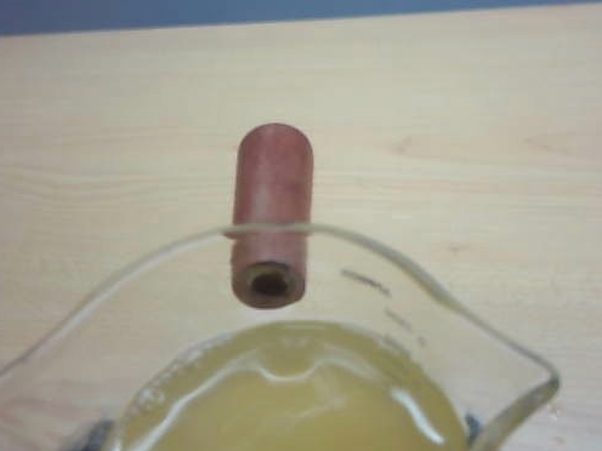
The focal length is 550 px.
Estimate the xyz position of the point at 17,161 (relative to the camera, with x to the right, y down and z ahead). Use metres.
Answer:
(-0.168, -0.038, 0.342)

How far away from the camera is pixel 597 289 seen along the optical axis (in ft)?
0.654

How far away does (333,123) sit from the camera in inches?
12.72

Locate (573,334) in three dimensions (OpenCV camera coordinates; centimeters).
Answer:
(9.4, 3.8, 18.7)

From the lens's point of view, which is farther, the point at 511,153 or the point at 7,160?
the point at 7,160

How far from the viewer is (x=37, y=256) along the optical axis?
268mm

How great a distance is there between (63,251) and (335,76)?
0.662 ft

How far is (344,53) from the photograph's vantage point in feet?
1.303

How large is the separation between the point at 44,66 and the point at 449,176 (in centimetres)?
35.8

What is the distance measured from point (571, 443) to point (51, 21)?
0.535 meters

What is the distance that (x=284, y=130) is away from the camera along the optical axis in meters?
0.124

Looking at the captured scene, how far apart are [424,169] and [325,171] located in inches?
1.99

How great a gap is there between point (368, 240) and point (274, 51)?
9.28 inches

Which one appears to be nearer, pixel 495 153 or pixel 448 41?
pixel 495 153

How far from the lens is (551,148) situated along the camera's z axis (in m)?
0.270

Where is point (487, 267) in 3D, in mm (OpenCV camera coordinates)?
(74, 17, 216)

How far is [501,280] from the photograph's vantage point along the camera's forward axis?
0.210 meters

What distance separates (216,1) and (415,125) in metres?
0.252

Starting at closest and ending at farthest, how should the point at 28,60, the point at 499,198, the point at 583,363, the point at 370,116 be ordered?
the point at 583,363 < the point at 499,198 < the point at 370,116 < the point at 28,60

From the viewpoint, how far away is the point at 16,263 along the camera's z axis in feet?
0.872

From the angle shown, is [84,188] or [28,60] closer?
[84,188]

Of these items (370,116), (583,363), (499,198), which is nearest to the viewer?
(583,363)

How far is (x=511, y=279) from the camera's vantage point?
209mm
